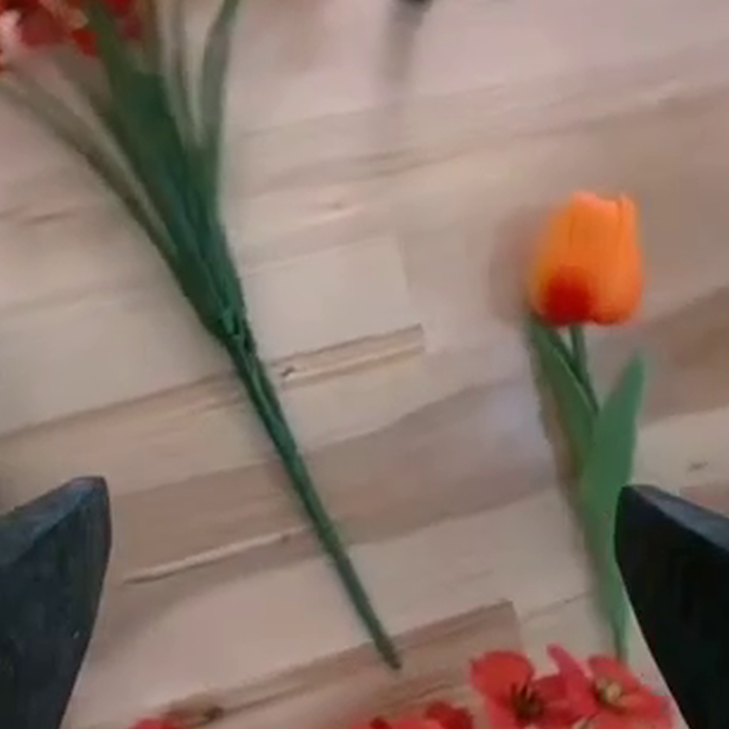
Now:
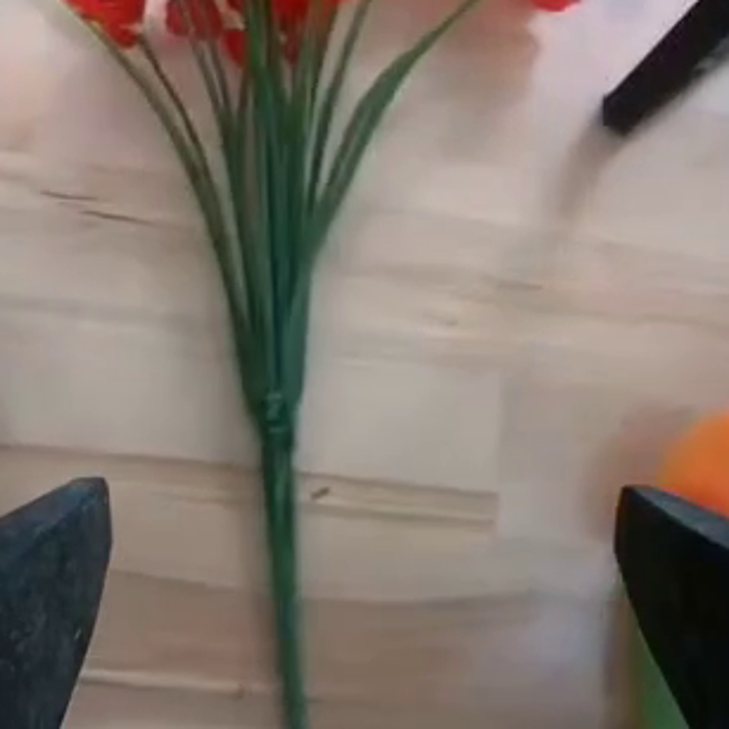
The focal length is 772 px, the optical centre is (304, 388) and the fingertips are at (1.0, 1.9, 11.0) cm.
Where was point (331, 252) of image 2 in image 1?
[227, 184]
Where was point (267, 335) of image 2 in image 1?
[202, 267]
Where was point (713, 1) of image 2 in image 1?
out of view
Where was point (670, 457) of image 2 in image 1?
[538, 250]
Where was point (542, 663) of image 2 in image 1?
[493, 436]
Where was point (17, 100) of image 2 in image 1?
out of view
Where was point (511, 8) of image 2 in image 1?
out of view
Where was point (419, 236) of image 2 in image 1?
[290, 144]
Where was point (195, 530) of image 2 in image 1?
[203, 434]
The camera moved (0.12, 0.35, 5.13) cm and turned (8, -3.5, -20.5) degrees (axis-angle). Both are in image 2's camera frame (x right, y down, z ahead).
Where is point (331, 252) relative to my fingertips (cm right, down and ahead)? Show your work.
In image 1: (227, 184)
Lens distortion: small
Without the rotation = (227, 184) rotated by (-8, 3.5, 20.5) degrees = (330, 289)
Disparity in y = 289 - 252 = 37 px
Pixels from centre = 289 - 388 = -99 px
Depth = (focal length * move down - pixels from centre * move ahead) / disparity = (772 * 0.35 - (-99) * 5.13) / 37 = (270.2 - (-507.87)) / 37 = 778.07 / 37 = 21.0 cm
Right of the camera = (x - centre x) * depth / focal length = (331 - 304) * 21.0 / 772 = 0.7 cm
Down from the camera = (y - centre y) * depth / focal length = (252 - 388) * 21.0 / 772 = -3.7 cm
Offset = (right, down, depth) - fingertips = (0.7, -3.7, 21.0) - (1.0, 1.9, 11.0) = (-0.3, -5.6, 10.0) cm
Would closing now pinch that exact spot? no
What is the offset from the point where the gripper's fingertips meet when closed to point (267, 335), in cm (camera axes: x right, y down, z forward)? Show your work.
In image 1: (202, 267)
Lens distortion: small
Without the rotation = (202, 267) rotated by (-8, 3.5, 20.5) degrees = (279, 355)
Disparity in y = 355 - 335 = 20 px
Pixels from centre = 355 - 388 = -33 px
Depth = (focal length * move down - pixels from centre * move ahead) / disparity = (772 * 0.35 - (-33) * 5.13) / 20 = (270.2 - (-169.29)) / 20 = 439.49 / 20 = 22.0 cm
Right of the camera = (x - centre x) * depth / focal length = (267 - 304) * 22.0 / 772 = -1.1 cm
Down from the camera = (y - centre y) * depth / focal length = (335 - 388) * 22.0 / 772 = -1.5 cm
Offset = (right, down, depth) - fingertips = (-1.1, -1.5, 22.0) - (1.0, 1.9, 11.0) = (-2.1, -3.4, 11.0) cm
Would closing now pinch that exact spot? no
